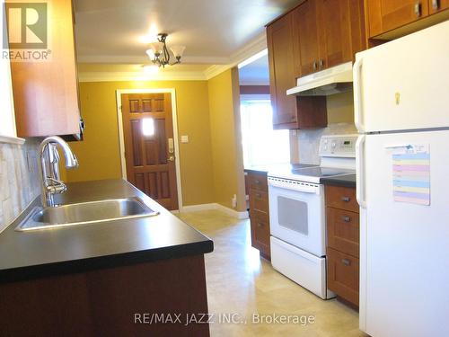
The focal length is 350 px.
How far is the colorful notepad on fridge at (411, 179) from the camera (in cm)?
160.8
